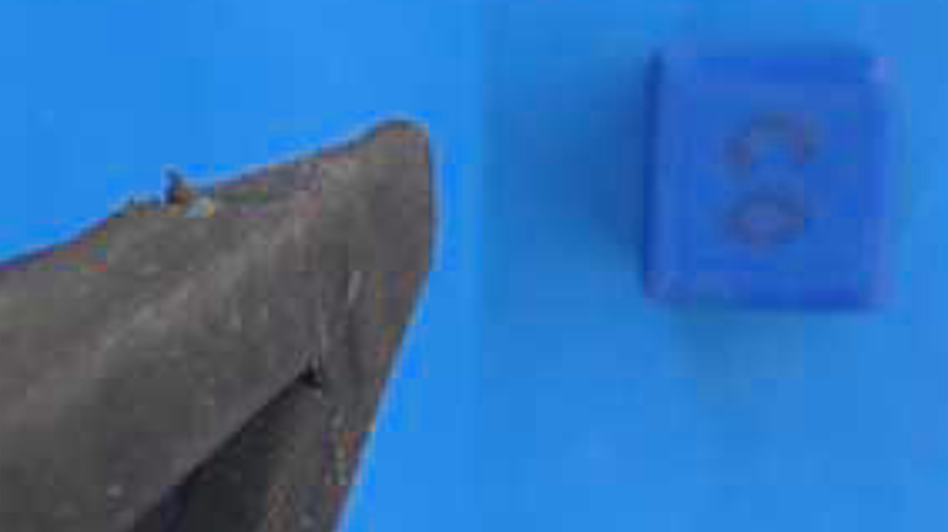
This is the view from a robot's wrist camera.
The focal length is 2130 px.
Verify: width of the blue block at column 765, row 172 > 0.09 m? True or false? false
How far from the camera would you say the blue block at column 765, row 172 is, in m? about 0.32 m
